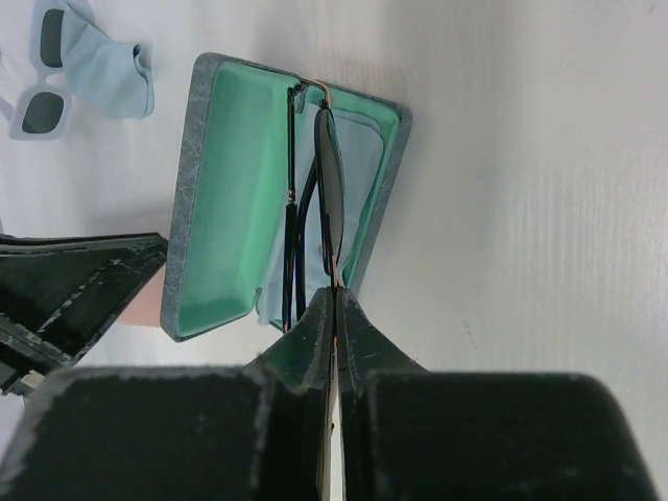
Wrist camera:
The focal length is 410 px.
Given the open grey-blue case at pixel x=224, y=188 and the thin dark-framed sunglasses at pixel x=329, y=172, return the one closer to the camera. Reply in plain English. The thin dark-framed sunglasses, it seems.
The white-framed sunglasses at pixel x=42, y=73 — depth (mm)? Reply in plain English. The white-framed sunglasses at pixel x=42, y=73 sits about 361 millimetres away.
Where along the depth axis is pixel x=435, y=153, counting from the camera (mm)? Reply in plain English. Maybe 218 millimetres.
Are the camera and the light blue cloth at pixel x=110, y=73 separated by more than 200 millimetres? Yes or no? yes
